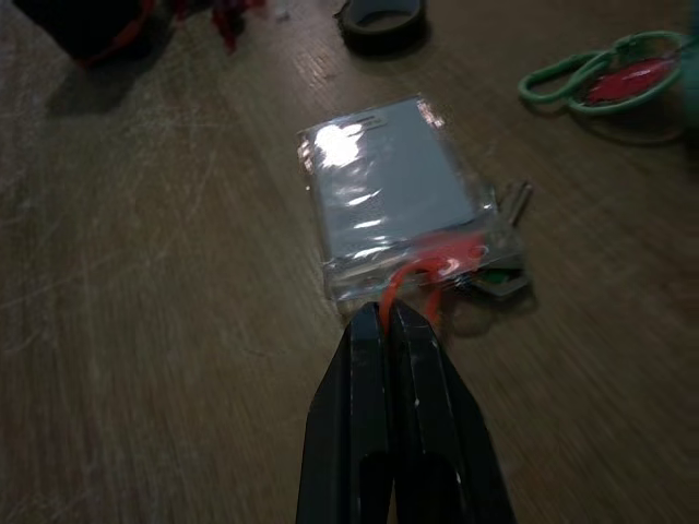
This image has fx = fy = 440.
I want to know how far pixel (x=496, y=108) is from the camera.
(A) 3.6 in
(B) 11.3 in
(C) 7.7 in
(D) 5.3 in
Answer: C
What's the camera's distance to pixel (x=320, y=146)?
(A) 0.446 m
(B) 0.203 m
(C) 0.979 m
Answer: B
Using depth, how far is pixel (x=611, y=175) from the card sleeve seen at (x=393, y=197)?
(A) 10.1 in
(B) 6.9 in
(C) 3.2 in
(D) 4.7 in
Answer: C
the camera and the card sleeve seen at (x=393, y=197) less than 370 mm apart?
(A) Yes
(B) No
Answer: A
